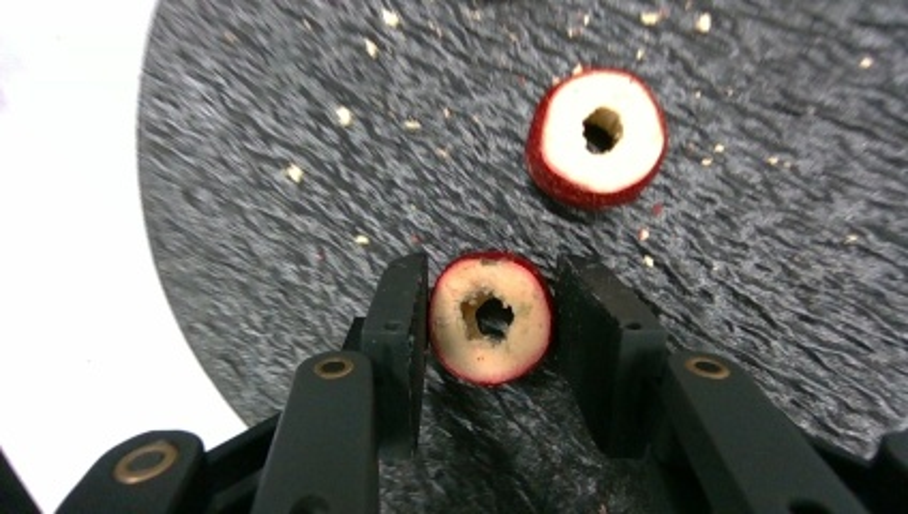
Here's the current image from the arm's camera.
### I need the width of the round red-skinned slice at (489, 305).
About 2.2 cm.

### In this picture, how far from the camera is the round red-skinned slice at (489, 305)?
About 9.3 cm.

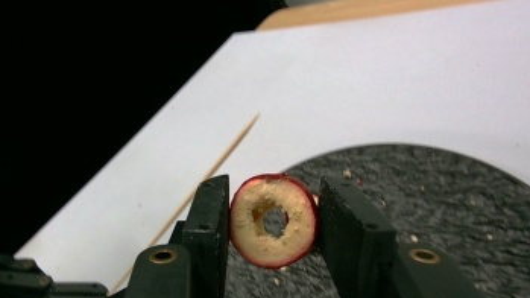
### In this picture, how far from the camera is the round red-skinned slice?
About 8.5 cm.

